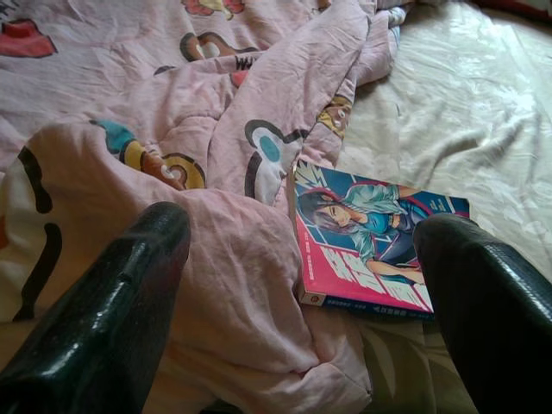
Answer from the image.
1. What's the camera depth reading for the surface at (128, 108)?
Its depth is about 31.6 cm.
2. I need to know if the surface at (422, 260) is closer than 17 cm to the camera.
Yep
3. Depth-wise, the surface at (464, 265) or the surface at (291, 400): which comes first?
The closer one is the surface at (464, 265).
